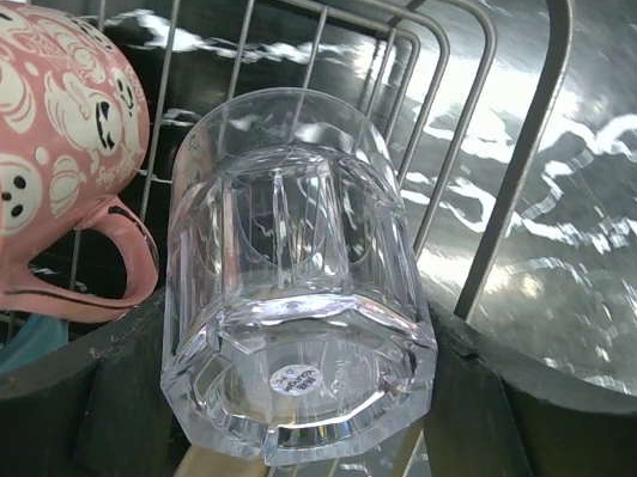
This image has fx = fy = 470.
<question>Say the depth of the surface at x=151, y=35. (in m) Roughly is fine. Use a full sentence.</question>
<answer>The surface at x=151, y=35 has a depth from the camera of 0.22 m.</answer>
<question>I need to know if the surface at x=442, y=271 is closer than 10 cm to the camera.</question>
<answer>No.</answer>
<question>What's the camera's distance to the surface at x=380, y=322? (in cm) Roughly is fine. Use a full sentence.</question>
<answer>The surface at x=380, y=322 appears at a camera distance of 10 cm.</answer>
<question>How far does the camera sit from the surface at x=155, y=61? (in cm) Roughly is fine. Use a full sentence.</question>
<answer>Looking through the camera, the surface at x=155, y=61 is about 22 cm away.</answer>
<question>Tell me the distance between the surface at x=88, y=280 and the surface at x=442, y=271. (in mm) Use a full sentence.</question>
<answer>The Euclidean distance from the surface at x=88, y=280 to the surface at x=442, y=271 measures 198 mm.</answer>
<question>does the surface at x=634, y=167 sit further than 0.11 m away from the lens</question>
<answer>Yes.</answer>
